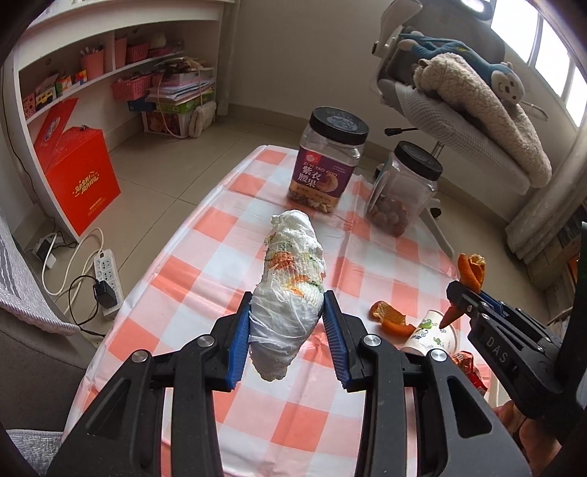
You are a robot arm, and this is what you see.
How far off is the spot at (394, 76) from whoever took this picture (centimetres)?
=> The depth is 53.8 centimetres.
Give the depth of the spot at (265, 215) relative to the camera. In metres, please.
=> Roughly 0.379 metres from the viewpoint.
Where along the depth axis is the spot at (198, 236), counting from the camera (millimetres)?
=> It's 331 millimetres away.
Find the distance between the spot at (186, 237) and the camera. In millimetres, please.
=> 325 millimetres.
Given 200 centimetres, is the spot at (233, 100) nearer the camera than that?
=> yes
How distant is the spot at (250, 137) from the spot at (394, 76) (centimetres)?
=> Just about 76.2 centimetres.
